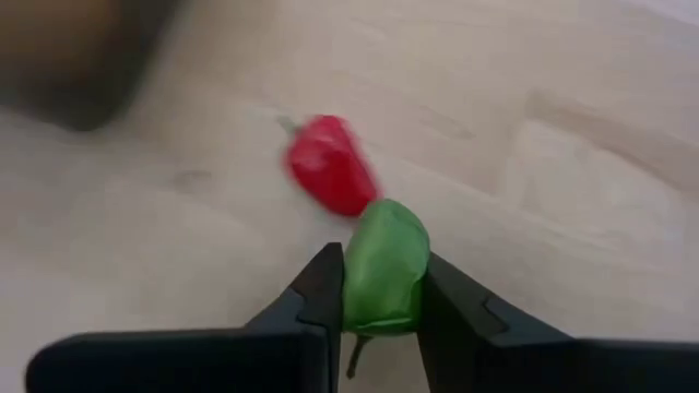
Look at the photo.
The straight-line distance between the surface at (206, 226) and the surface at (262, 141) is 4.1 centimeters.
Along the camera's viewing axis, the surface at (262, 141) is 14.4 centimeters out.
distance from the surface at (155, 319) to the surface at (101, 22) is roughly 12.9 centimeters
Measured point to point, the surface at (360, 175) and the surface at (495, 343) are 7.7 centimeters apart.
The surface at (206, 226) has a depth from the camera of 14.0 centimeters.
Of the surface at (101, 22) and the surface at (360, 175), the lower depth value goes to the surface at (360, 175).
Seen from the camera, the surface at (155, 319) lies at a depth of 13.4 centimeters.
